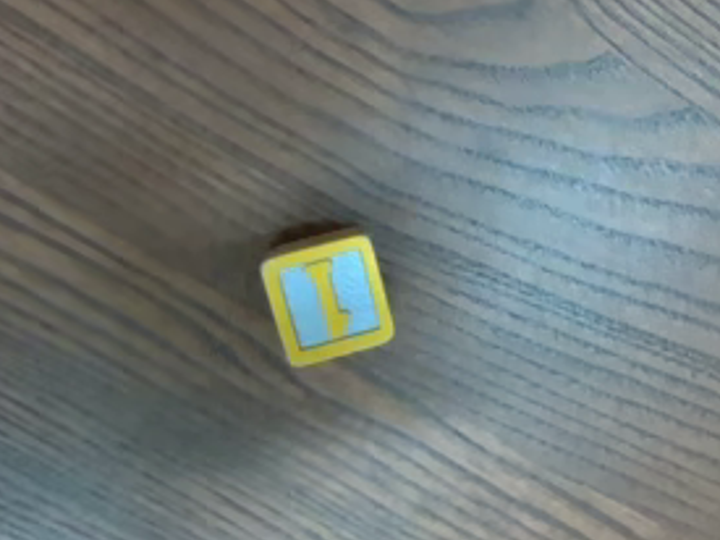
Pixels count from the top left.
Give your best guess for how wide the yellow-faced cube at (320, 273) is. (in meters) 0.030 meters.
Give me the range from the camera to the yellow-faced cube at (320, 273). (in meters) 0.224 meters.
